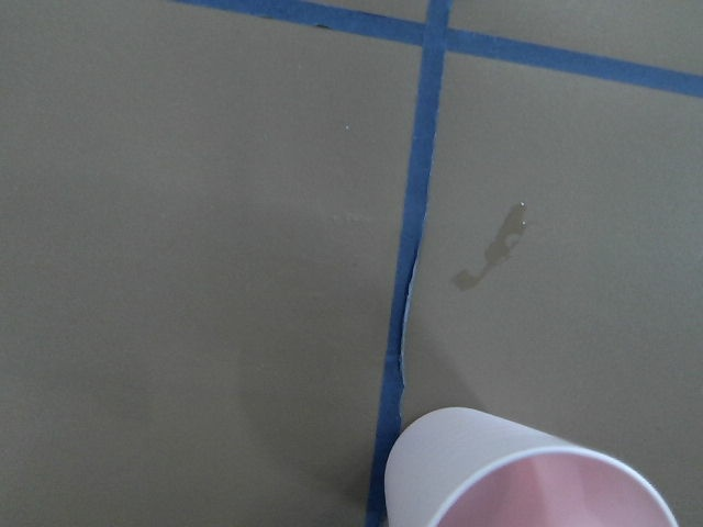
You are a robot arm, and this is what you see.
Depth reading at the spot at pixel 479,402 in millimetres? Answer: approx. 212 millimetres
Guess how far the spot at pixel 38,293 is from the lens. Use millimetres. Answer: approx. 193 millimetres
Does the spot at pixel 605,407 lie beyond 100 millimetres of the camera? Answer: yes
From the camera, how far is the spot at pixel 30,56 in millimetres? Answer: approx. 195 millimetres
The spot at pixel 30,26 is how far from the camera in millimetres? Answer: approx. 195 millimetres
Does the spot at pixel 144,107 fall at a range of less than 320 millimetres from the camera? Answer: yes
